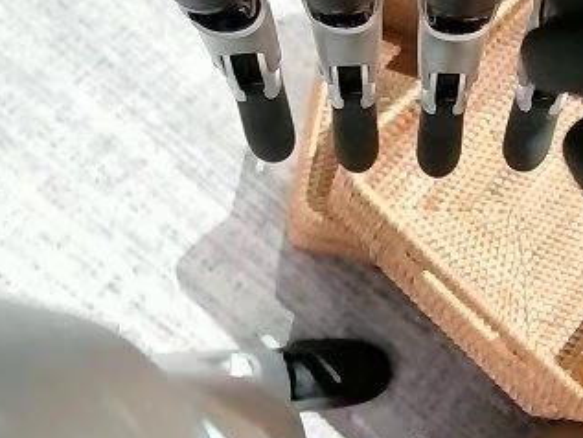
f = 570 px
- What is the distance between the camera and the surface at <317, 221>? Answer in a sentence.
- The surface at <317, 221> appears at a camera distance of 528 millimeters.
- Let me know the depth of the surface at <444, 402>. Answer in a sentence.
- By my estimate, the surface at <444, 402> is 602 millimeters from the camera.
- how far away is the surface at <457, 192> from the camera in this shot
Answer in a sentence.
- Measured from the camera, the surface at <457, 192> is 527 millimeters away.
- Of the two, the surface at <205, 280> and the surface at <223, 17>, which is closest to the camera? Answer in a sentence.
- Looking at the surface at <205, 280> and the surface at <223, 17>, what sits nearer the lens is the surface at <223, 17>.
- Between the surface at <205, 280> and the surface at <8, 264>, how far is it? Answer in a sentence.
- From the surface at <8, 264> to the surface at <205, 280> it is 181 millimeters.
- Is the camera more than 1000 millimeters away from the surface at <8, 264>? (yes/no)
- No
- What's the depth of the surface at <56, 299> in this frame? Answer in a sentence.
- By my estimate, the surface at <56, 299> is 601 millimeters from the camera.
